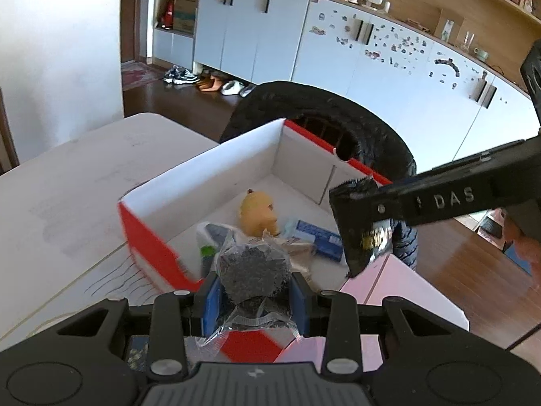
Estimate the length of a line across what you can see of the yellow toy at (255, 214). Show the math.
Physical size ≈ 4.9 cm
Endpoints: (238, 214), (275, 214)
Apparent size = 275 - 238 = 37 px
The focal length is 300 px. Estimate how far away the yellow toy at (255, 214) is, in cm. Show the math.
Depth = focal length * physical size / apparent size = 300 * 4.9 / 37 = 39.7 cm
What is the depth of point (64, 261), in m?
0.333
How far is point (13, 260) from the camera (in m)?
0.311
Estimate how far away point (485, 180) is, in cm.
10.1
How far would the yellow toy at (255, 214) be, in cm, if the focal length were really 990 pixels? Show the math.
Depth = focal length * physical size / apparent size = 990 * 4.9 / 37 = 131.1 cm
